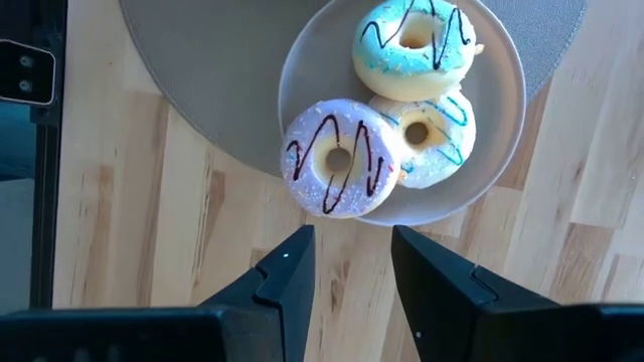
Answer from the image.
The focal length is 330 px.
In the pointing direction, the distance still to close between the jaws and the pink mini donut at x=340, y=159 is 12.3 cm.
